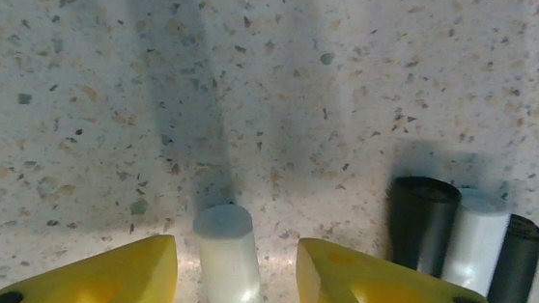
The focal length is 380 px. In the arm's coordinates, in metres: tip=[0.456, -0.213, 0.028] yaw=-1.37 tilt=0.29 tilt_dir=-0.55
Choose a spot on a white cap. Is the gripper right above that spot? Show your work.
White cap: at (229, 259)
Where the gripper would land: (235, 257)
Offset right in the picture ≈ -0.002 m
Offset up in the picture ≈ 0.000 m
Picture right, in the arm's axes = (cos(yaw), sin(yaw)) = (cos(-1.37), sin(-1.37)) = (0.199, -0.980)
Picture up, in the arm's axes = (-sin(yaw), cos(yaw)) = (0.980, 0.199)
Move = offset right × picture right + offset up × picture up = -0.002 × (0.199, -0.980) + 0.000 × (0.980, 0.199) = (0.000, 0.002) m
Target = tip + move = (0.456, -0.213) + (0.000, 0.002) = (0.456, -0.211) m
Distance to move = √(0.000² + 0.002²) = 0.002 m
Lined up (within 0.02 m)? 0.002 < 0.02, so yes
